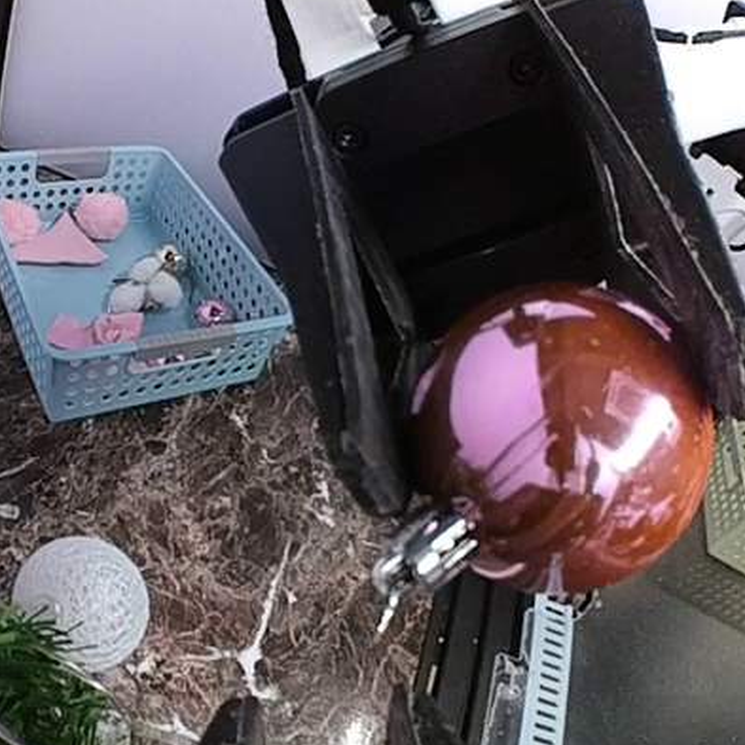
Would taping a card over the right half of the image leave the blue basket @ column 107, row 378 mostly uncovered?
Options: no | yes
yes
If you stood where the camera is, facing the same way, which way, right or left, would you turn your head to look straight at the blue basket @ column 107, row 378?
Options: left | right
left
